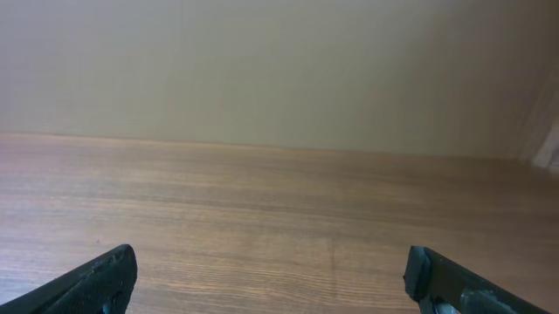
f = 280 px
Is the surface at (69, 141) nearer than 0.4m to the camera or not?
no

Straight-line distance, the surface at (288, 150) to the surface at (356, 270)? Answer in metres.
0.33m

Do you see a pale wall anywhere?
yes

